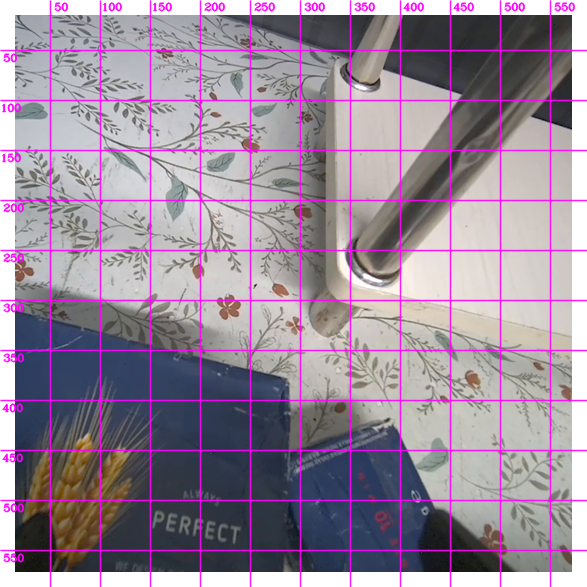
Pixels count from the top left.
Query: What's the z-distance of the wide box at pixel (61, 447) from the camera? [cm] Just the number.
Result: 12.6
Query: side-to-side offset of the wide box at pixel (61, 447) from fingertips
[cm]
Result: left: 5.8
